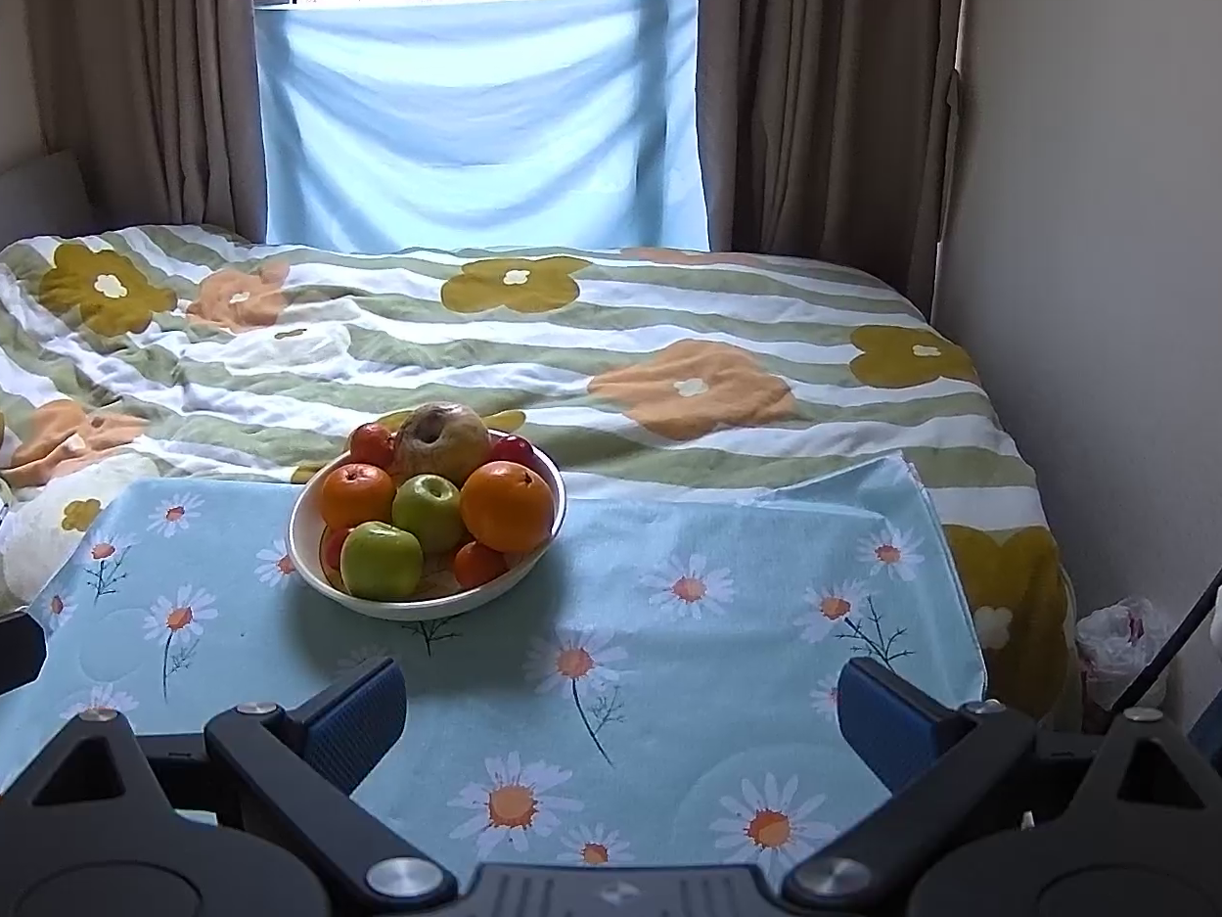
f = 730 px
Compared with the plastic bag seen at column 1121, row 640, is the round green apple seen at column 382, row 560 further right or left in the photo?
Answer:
Left.
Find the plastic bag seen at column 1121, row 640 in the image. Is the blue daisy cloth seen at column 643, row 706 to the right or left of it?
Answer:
Left.
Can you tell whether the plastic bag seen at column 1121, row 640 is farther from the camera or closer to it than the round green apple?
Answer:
Farther.
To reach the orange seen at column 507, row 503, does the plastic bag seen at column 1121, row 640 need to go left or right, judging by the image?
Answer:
Left.
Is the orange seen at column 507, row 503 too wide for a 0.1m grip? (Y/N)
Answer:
N.
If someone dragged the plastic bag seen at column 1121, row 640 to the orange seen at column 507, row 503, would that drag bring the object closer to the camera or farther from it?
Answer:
Closer.
